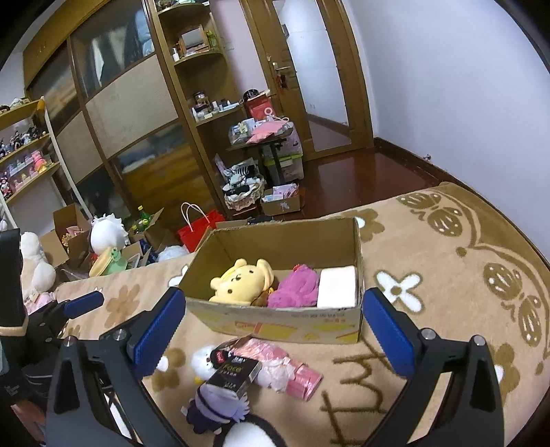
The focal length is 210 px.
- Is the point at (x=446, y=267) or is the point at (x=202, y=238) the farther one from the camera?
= point at (x=202, y=238)
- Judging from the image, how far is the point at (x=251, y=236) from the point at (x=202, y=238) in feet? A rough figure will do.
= 2
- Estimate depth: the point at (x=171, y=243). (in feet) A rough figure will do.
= 4
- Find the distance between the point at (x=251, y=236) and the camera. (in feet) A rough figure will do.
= 1
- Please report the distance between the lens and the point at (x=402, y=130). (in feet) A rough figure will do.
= 5
